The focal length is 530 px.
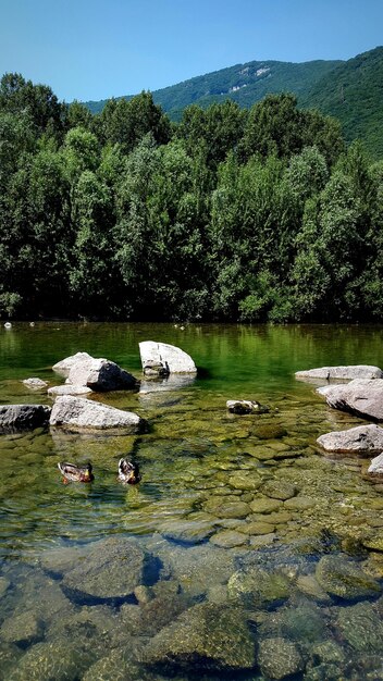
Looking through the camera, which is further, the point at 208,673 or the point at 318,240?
the point at 318,240

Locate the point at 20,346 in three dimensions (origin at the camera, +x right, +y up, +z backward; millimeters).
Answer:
(-8440, -295, -25875)

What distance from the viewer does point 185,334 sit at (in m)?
34.0

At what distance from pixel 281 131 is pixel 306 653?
66563 millimetres

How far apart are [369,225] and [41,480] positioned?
142ft

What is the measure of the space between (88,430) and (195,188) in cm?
3758

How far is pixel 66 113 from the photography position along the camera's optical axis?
62812 millimetres

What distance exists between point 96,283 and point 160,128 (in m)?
29.4

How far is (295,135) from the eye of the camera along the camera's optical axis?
64.4m

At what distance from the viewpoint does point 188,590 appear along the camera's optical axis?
5691mm

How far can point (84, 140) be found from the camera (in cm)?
4559

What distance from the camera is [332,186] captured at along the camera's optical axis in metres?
44.0

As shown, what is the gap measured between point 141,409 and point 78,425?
7.76 ft

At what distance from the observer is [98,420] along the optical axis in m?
11.7

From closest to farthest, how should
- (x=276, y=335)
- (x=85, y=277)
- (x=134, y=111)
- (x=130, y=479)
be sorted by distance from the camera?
(x=130, y=479)
(x=276, y=335)
(x=85, y=277)
(x=134, y=111)

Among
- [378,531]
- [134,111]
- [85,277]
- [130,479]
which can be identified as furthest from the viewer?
[134,111]

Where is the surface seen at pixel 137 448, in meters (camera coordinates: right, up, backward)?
(-1.07, -2.16, -10.48)

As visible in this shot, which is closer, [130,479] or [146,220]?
[130,479]

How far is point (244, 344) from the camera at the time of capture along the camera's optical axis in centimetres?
2939

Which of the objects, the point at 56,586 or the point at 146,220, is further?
the point at 146,220

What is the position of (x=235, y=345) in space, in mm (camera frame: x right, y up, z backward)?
(2422, -269, -28875)

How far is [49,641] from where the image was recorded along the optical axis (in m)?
4.87

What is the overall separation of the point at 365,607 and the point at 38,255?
134 ft
